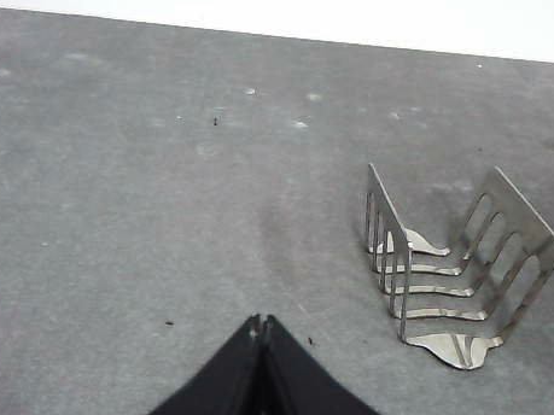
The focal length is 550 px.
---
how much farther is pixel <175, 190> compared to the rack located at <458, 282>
The offset in depth of pixel <175, 190> relative to the rack located at <458, 282> is 50 millimeters.
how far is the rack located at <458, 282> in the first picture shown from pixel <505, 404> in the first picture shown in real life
The estimated distance from the rack located at <458, 282> in the first picture shown to pixel <505, 404> in the first picture shown is 87 millimeters.
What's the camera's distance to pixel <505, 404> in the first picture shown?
Pixel <505, 404> in the first picture shown appears at a camera distance of 256 millimeters.
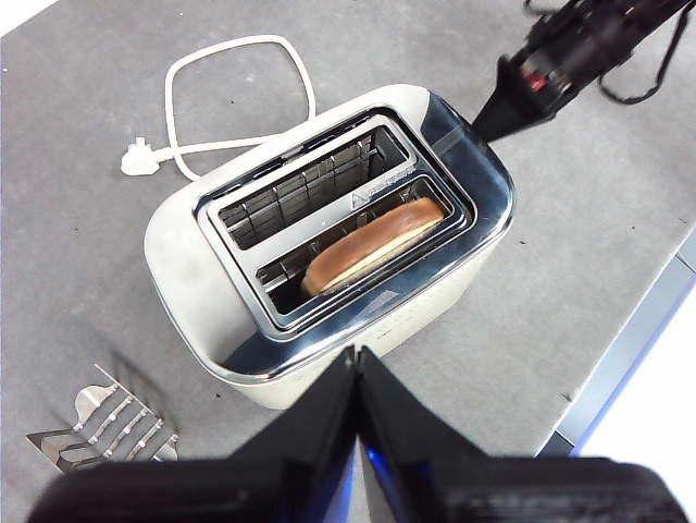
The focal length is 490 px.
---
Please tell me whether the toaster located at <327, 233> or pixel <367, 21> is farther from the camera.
In this photo, of the toaster located at <327, 233> and pixel <367, 21>, the more distant one is pixel <367, 21>.
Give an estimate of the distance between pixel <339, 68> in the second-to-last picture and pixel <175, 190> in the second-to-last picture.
The distance separating pixel <339, 68> in the second-to-last picture and pixel <175, 190> in the second-to-last picture is roughly 325 millimeters.
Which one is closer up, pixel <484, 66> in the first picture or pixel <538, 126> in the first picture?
Of pixel <484, 66> in the first picture and pixel <538, 126> in the first picture, the shallower in depth is pixel <538, 126> in the first picture.
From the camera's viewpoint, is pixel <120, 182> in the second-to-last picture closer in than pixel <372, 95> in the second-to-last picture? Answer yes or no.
yes
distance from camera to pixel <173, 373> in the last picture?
The range from the camera to pixel <173, 373> in the last picture is 475 millimeters.
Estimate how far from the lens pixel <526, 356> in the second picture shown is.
The camera is separated from pixel <526, 356> in the second picture shown by 489 millimeters.
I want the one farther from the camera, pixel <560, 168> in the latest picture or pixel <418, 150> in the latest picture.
Between pixel <560, 168> in the latest picture and pixel <418, 150> in the latest picture, the one lying at greater depth is pixel <560, 168> in the latest picture.
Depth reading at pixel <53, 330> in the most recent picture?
The z-distance from the camera to pixel <53, 330> in the most recent picture is 488 millimeters.
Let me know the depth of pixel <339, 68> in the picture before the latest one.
Relative to the camera, pixel <339, 68> in the picture before the latest one sits at a depth of 632 millimeters.
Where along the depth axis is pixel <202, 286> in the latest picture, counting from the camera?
The range from the camera to pixel <202, 286> in the latest picture is 318 millimeters.
